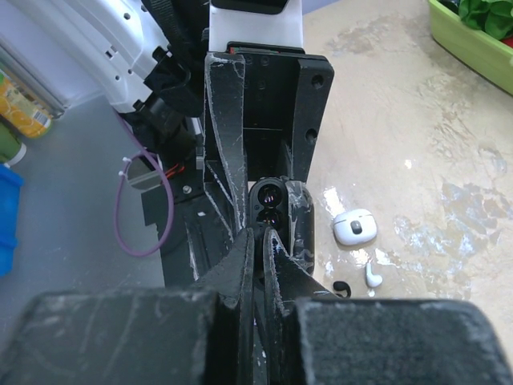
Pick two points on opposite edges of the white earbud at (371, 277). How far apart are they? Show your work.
Actual size ≈ 2.2 cm
Opposite edges: (365, 271), (378, 285)
Size in pixels = √((378 − 365)² + (285 − 271)²) = 19 px
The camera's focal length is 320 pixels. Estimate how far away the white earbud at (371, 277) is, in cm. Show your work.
Distance from the camera = focal length × actual size / size in pixels = 320 × 2.2 / 19 = 37.1 cm
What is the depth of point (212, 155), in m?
0.22
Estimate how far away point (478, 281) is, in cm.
36.5
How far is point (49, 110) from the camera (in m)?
0.68
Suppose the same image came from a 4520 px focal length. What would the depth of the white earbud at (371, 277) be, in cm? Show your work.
Distance from the camera = focal length × actual size / size in pixels = 4520 × 2.2 / 19 = 523.4 cm
